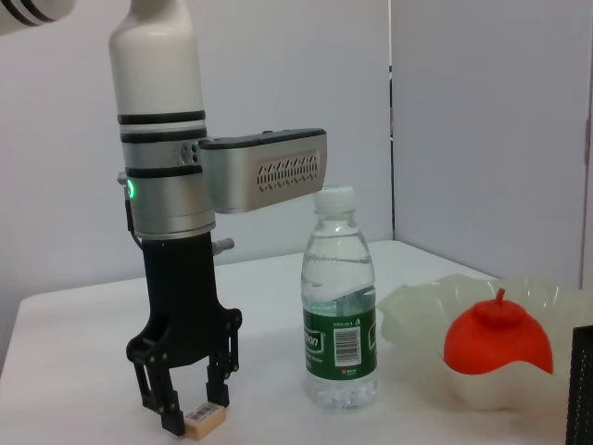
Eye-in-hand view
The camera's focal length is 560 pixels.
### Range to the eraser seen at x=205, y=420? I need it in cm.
43.0 centimeters

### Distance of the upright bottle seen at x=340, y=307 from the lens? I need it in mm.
429 millimeters

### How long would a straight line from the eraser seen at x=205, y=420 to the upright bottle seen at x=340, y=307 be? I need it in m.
0.134 meters

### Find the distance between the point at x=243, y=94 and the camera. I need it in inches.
34.0 inches

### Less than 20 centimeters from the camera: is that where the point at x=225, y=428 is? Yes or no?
No

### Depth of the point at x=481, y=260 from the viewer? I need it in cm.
79.2 centimeters

